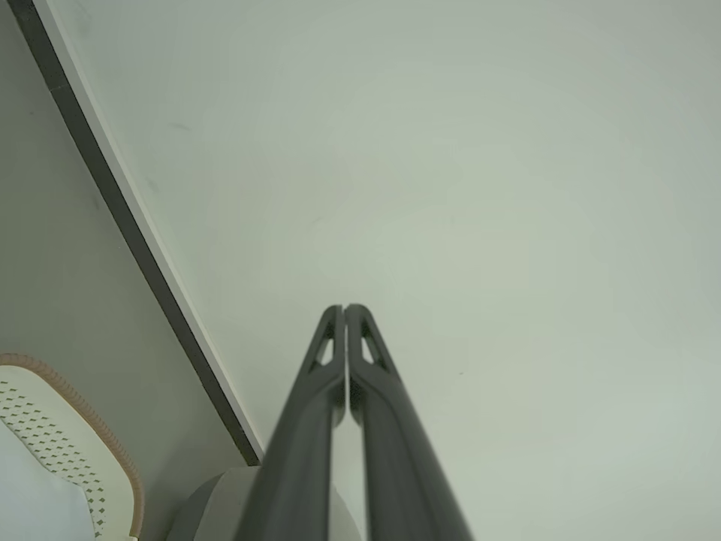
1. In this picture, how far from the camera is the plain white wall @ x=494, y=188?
Its depth is about 63.5 centimetres.
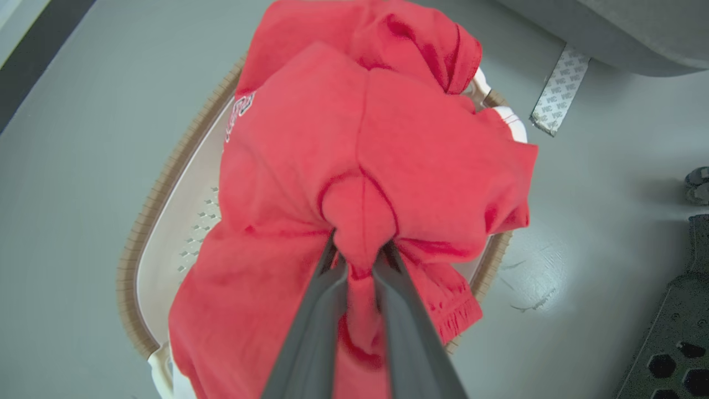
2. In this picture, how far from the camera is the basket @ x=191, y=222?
Its depth is about 21.9 centimetres.
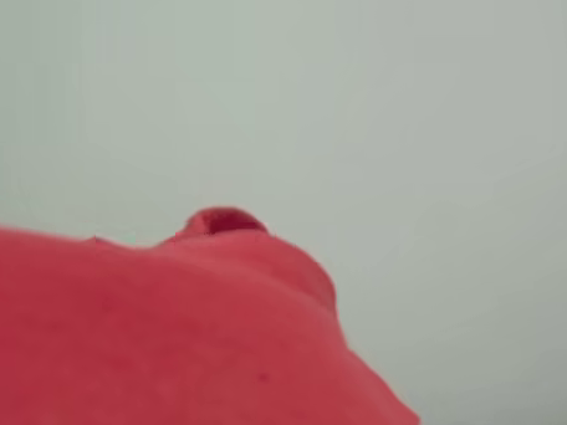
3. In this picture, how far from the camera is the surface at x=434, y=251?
Its depth is about 63.8 centimetres.
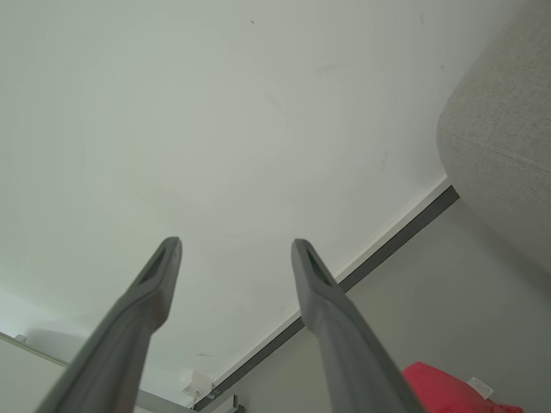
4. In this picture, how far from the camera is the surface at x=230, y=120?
Its depth is about 59.5 centimetres.
